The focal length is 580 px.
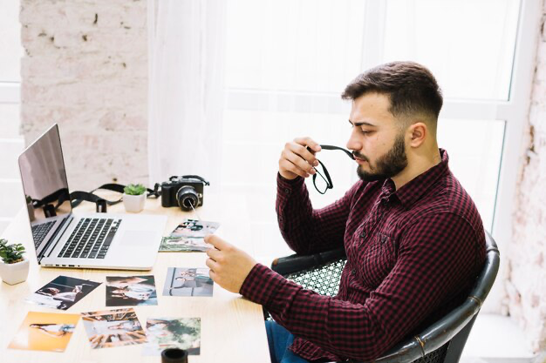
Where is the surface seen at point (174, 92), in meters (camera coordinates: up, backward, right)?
(0.38, -2.48, -0.42)

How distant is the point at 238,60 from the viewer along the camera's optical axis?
100 inches

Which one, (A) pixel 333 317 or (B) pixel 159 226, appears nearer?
(A) pixel 333 317

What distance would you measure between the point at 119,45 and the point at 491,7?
64.3 inches

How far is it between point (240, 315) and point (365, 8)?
169cm

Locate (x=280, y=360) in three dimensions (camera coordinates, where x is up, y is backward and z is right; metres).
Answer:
(-0.49, -1.58, 0.02)

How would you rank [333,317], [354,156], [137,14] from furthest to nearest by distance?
[137,14]
[354,156]
[333,317]

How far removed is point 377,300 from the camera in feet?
4.14

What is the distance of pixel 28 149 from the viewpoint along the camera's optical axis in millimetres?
1502

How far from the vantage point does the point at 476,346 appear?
266cm

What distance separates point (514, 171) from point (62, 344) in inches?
91.5

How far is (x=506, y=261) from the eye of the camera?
9.52 ft

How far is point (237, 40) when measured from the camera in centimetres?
251

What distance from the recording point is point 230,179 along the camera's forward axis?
2.72 metres

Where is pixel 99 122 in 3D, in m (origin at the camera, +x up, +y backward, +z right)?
(0.26, -2.54, -0.76)

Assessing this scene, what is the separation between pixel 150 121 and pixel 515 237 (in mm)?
1832

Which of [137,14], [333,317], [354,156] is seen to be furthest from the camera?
[137,14]

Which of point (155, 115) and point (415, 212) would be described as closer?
point (415, 212)

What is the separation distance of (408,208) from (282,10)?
1324 millimetres

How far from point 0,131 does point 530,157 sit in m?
2.50

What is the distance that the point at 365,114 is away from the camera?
146 centimetres

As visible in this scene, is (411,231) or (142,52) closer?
(411,231)

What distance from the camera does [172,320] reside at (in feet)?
4.13
